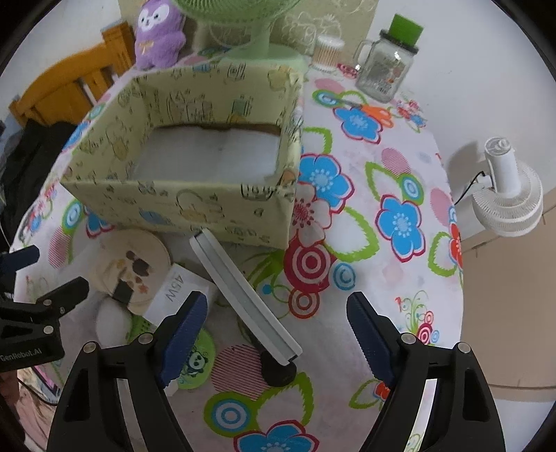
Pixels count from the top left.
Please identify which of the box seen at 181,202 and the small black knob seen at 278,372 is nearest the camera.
box
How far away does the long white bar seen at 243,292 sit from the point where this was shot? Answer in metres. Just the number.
0.151
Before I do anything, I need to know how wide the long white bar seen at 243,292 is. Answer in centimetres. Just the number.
2.0
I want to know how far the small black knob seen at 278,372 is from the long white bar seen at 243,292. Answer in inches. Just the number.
3.3
